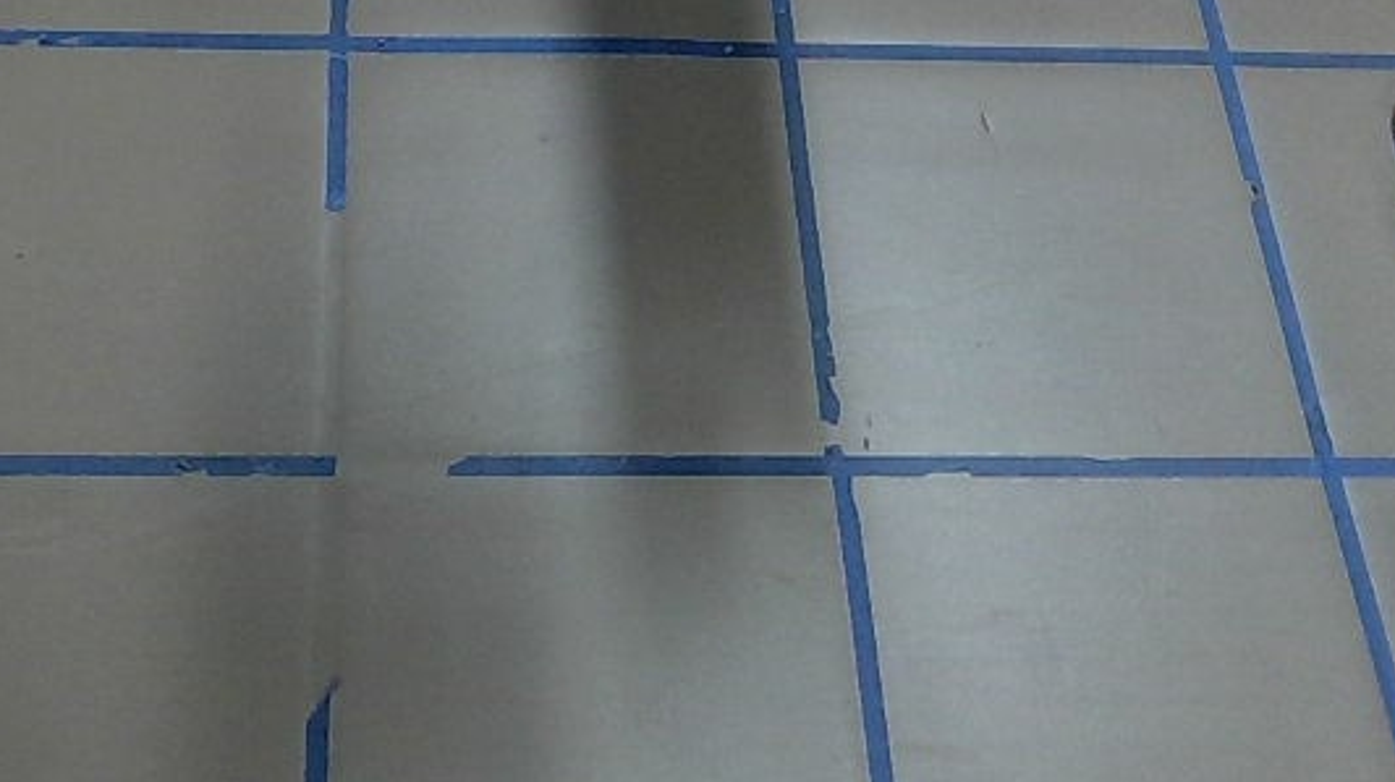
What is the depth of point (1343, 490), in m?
0.87
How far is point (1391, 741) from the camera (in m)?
0.81
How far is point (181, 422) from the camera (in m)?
0.86
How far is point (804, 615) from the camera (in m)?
0.83
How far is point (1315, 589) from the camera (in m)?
0.84
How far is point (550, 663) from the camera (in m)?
0.81
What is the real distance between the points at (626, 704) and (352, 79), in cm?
35.0
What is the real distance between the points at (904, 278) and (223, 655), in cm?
37.8
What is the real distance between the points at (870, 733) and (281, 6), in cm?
47.5
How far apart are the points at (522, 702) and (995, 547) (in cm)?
23.2
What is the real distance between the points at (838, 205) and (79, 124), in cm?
39.3
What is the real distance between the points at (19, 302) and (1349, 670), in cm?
64.3
